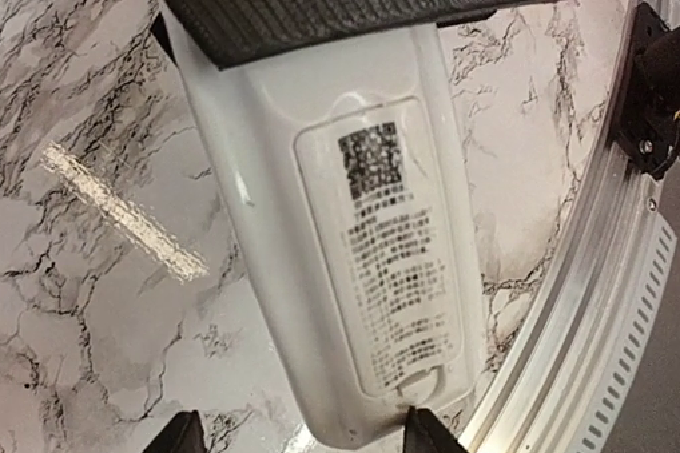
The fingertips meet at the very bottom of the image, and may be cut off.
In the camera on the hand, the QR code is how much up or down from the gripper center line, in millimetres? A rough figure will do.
Looks like 64 mm up.

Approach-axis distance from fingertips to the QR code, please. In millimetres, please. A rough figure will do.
7 mm.

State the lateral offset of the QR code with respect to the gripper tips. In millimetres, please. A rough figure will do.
Close to 11 mm right.

